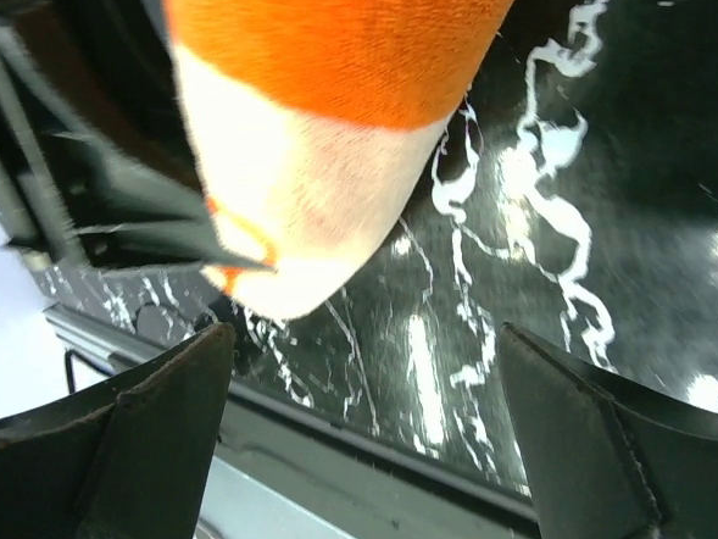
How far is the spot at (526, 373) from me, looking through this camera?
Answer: about 121 millimeters
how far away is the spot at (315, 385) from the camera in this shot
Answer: about 350 millimeters
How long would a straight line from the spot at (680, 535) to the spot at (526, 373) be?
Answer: about 58 millimeters
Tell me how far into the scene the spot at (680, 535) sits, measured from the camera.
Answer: about 65 millimeters
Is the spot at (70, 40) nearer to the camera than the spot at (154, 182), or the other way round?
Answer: the spot at (70, 40)
